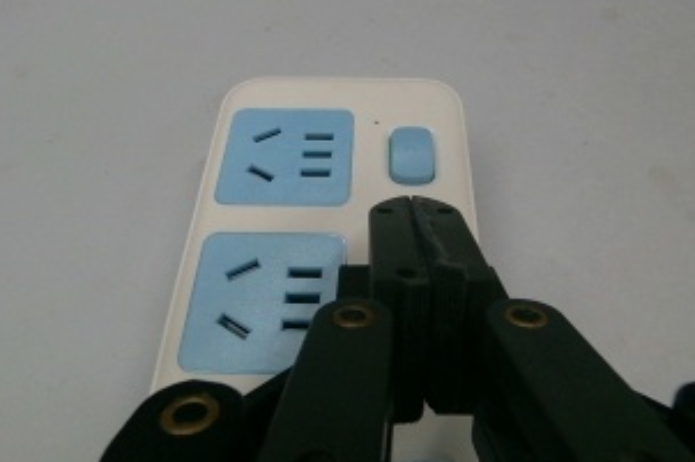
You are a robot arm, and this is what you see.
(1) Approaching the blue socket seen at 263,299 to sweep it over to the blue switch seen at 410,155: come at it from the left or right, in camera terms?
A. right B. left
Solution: B
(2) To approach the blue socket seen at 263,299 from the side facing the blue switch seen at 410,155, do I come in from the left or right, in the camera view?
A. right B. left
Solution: A
